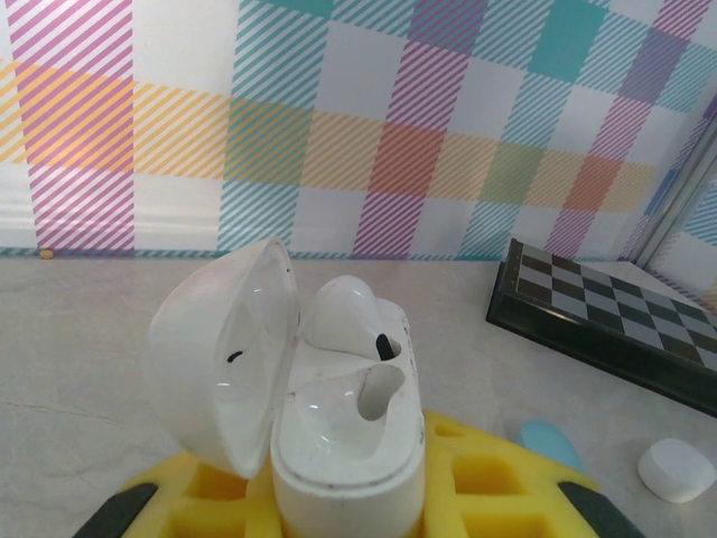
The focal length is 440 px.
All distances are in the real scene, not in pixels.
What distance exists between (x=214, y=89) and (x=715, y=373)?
573mm

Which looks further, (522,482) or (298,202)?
(298,202)

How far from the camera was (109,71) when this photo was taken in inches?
15.24

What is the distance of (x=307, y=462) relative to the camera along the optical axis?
0.173ft

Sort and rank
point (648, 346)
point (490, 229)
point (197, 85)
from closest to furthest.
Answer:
point (197, 85) → point (648, 346) → point (490, 229)

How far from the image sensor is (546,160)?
635mm

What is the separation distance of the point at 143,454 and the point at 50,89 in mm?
321

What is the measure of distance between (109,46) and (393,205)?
0.348 metres

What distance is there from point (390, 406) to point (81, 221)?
1.569 feet

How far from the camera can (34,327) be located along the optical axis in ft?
1.115

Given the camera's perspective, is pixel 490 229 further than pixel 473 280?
Yes

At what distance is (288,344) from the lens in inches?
3.02

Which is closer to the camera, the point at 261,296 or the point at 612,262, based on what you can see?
the point at 261,296

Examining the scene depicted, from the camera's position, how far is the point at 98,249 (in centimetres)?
46.2

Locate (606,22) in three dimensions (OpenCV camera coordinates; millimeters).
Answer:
(321, -313, 550)

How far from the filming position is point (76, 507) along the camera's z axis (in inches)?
9.35

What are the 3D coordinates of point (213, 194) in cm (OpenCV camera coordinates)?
(-15.1, -8.3, 47.9)

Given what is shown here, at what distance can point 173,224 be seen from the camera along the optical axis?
1.574 feet

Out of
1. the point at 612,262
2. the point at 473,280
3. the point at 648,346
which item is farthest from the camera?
the point at 612,262

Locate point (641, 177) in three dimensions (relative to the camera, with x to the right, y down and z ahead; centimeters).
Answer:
(48.9, -15.7, 73.7)

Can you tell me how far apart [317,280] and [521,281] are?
0.785 ft

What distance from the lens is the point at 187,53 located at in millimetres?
402

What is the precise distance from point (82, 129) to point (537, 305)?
487mm
